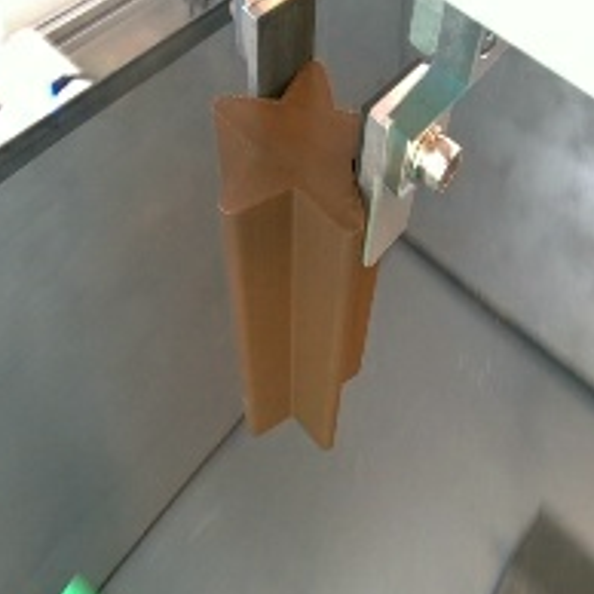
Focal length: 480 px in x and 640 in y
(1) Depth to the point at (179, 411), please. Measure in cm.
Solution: ~37.0 cm
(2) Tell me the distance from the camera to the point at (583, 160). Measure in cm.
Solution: ~41.4 cm
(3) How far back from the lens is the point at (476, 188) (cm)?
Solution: ~45.5 cm
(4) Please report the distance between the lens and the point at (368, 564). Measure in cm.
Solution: ~35.6 cm
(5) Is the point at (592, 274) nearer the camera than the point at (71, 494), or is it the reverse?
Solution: the point at (71, 494)
